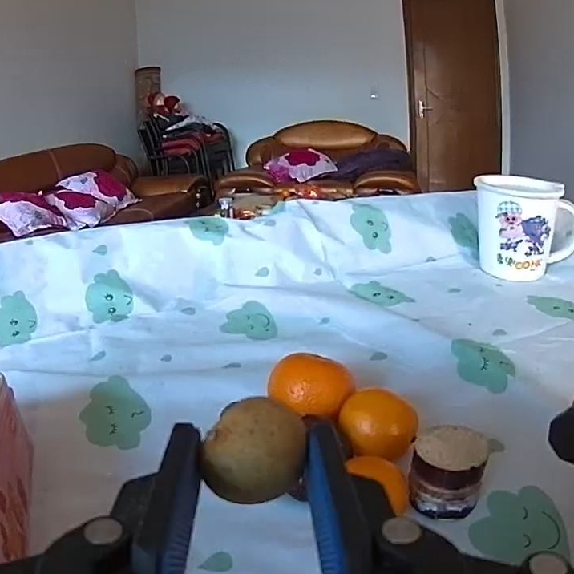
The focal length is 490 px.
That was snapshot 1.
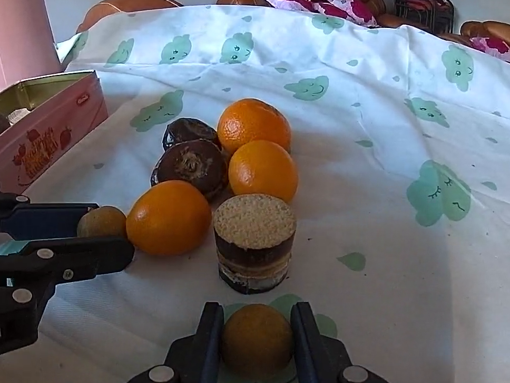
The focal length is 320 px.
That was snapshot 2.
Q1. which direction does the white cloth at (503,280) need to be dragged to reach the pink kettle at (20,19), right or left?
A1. left

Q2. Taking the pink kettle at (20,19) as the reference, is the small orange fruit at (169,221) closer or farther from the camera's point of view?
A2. closer

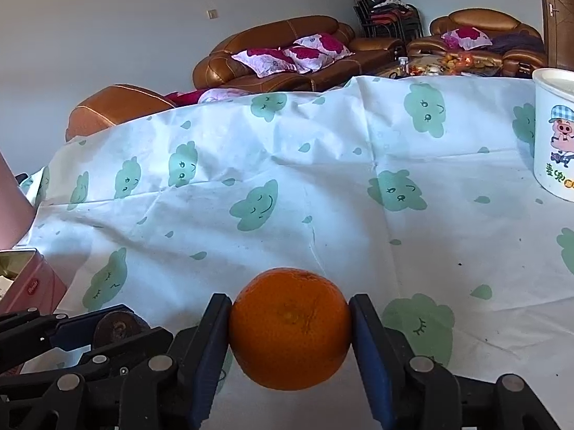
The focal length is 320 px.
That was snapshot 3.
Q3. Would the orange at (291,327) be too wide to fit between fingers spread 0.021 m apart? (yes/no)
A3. yes

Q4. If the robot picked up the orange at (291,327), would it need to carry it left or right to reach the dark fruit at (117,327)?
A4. left

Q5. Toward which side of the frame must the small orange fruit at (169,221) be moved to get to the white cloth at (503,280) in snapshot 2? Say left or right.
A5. right

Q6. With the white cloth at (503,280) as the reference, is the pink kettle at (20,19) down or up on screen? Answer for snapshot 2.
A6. up

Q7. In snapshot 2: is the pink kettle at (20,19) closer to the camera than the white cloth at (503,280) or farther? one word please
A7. farther

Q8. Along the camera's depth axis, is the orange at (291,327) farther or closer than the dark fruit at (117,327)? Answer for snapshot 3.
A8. closer

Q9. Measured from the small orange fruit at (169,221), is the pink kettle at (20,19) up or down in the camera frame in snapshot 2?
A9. up

